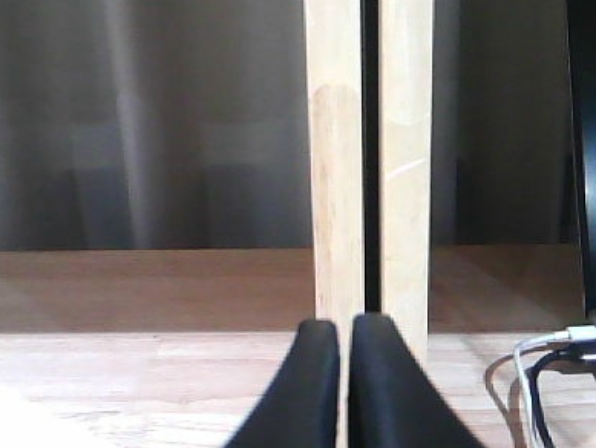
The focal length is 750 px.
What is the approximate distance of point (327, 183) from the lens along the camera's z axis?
24.1 cm

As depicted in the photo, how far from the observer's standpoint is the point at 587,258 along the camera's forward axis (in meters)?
0.470

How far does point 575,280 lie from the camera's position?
53.3 centimetres

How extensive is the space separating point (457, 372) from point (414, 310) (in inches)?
7.41

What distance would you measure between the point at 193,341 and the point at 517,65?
1.090ft

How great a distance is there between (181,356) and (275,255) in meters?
0.160

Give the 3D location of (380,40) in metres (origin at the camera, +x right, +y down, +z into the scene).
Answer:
(0.026, -0.057, 0.233)

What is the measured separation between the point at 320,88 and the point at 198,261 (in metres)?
0.406

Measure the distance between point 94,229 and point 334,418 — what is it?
621 millimetres

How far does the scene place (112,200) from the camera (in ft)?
2.215

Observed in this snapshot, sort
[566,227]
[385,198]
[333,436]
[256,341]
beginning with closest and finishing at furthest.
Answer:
[333,436] → [385,198] → [256,341] → [566,227]

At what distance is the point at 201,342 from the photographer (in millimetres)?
497

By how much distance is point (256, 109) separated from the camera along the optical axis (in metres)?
0.643

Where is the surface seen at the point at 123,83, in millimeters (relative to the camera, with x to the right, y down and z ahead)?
(-145, -117, 637)

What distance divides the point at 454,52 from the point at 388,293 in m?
0.382

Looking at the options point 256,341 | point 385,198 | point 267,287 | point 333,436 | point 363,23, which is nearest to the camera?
point 333,436

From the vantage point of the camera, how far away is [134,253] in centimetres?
64.2

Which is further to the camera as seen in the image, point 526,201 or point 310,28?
point 526,201

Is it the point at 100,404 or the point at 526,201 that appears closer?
the point at 100,404

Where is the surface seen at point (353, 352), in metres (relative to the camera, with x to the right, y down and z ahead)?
(0.008, 0.017, 0.104)

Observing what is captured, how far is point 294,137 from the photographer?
0.648m

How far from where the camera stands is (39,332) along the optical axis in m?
0.525

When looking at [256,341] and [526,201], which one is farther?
[526,201]
